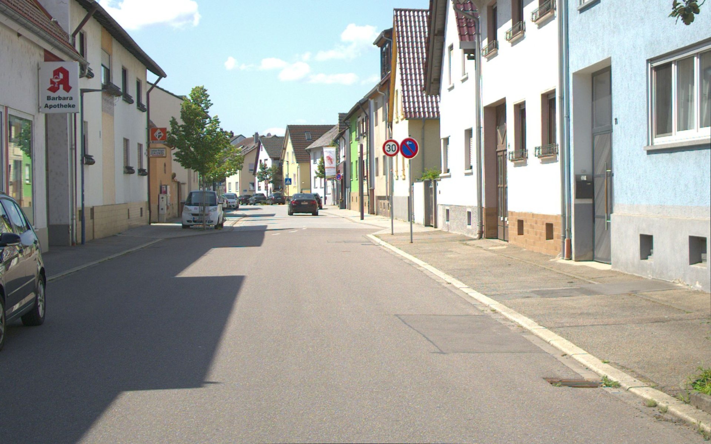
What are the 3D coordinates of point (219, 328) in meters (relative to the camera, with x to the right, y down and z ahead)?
(-1.48, 1.22, 14.02)

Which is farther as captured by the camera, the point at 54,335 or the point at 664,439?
the point at 54,335

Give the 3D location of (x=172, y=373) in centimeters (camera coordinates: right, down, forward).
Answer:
(-151, 129, 1059)

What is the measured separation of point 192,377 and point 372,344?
8.87 feet

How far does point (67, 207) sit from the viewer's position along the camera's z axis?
35.4 meters

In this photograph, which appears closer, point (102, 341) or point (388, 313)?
point (102, 341)

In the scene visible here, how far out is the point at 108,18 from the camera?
40.4 m

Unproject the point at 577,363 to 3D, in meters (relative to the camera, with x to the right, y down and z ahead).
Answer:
(2.04, 1.32, 11.55)

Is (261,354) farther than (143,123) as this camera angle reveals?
No

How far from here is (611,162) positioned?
76.8 feet

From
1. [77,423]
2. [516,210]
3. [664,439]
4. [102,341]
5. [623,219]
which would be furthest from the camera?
[516,210]

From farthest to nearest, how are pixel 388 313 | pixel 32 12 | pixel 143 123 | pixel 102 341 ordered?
1. pixel 143 123
2. pixel 32 12
3. pixel 388 313
4. pixel 102 341

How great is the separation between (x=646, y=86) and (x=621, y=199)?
3.36 m

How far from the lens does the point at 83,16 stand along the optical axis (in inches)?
1421

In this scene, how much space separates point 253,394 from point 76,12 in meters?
27.9

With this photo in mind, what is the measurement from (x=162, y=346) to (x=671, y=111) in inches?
388

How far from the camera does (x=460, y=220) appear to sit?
42.7m

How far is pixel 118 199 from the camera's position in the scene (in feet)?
141

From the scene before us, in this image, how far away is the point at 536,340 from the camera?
13.2m

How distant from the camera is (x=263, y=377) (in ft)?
34.3

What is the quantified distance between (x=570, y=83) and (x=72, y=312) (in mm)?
12104

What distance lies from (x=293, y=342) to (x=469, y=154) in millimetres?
27809

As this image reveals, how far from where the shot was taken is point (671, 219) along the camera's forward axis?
1859 cm
